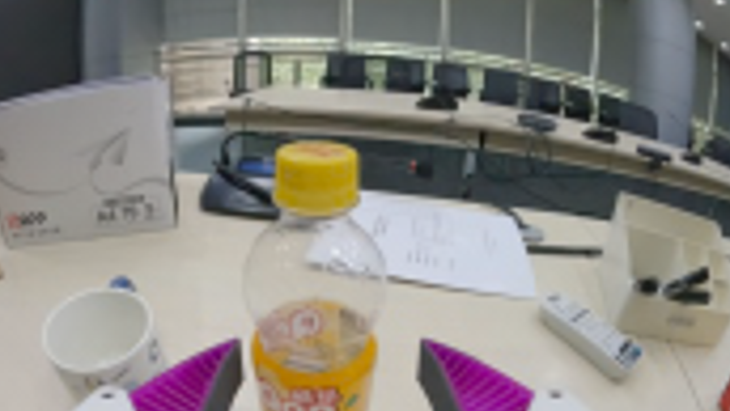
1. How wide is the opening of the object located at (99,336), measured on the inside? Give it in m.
0.090
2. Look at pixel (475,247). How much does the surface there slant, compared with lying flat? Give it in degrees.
4
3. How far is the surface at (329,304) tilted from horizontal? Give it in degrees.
69
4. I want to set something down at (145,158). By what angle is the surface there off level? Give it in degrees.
88
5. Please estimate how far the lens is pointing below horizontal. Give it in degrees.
23
